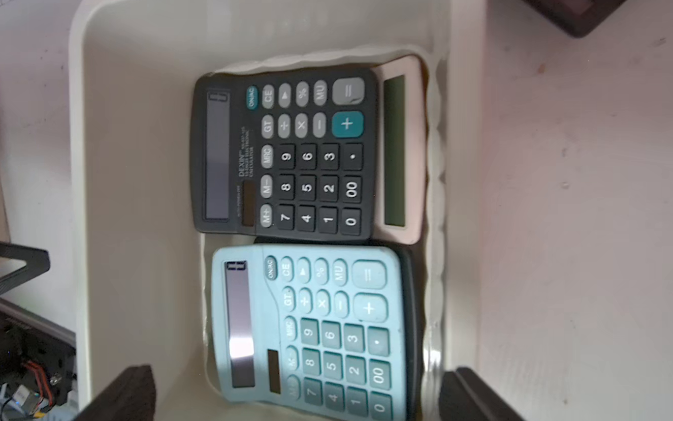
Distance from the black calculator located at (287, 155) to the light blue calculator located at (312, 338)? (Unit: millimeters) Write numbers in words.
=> one hundred twenty-nine millimetres
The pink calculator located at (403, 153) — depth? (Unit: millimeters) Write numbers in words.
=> two hundred forty-four millimetres
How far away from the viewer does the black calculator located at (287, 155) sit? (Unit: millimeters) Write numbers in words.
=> two hundred fifty-four millimetres
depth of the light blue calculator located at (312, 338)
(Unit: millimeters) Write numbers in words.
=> two hundred fifty-nine millimetres
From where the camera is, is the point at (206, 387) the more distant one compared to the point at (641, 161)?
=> yes
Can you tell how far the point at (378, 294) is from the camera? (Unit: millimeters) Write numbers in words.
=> two hundred forty-four millimetres
